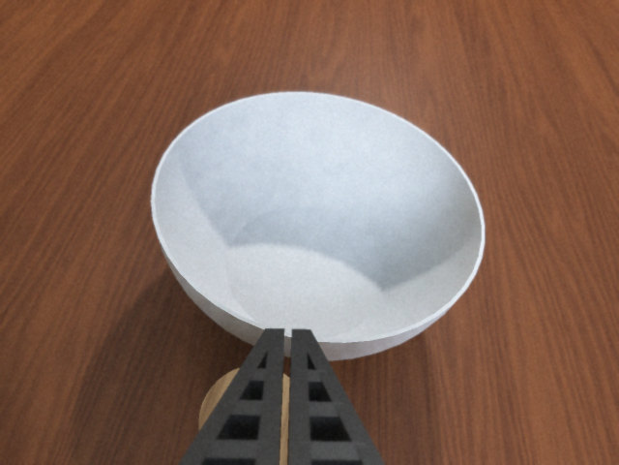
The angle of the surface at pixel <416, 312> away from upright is 30 degrees.
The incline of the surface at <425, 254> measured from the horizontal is 58 degrees.
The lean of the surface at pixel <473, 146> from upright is 90 degrees.
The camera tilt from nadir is 40 degrees.
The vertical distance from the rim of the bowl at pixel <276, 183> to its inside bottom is 49 mm.
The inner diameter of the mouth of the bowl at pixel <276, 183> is 119 mm.
